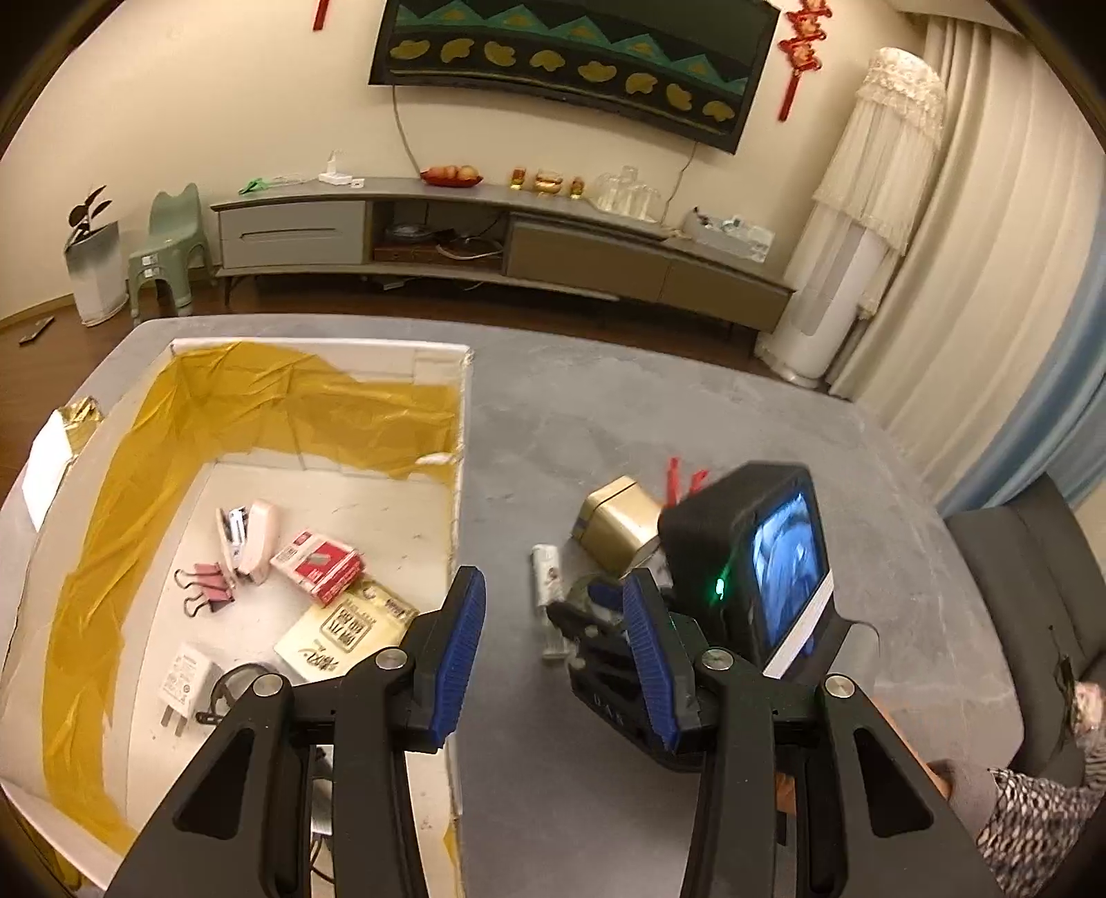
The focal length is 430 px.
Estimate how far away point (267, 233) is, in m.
1.070
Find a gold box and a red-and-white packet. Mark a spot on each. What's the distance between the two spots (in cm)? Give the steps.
Gold box: pixel (616, 522), depth ≈ 27.6 cm
Red-and-white packet: pixel (316, 562), depth ≈ 21.1 cm
Gap in the image plane ≈ 17.7 cm
Depth gap = 27.6 - 21.1 = 6.5 cm
Total distance = √(gap in the image plane² + depth gap²) = √(17.7² + 6.5²) = 18.9 cm
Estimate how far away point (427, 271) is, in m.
1.309
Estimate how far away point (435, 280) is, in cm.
156.4
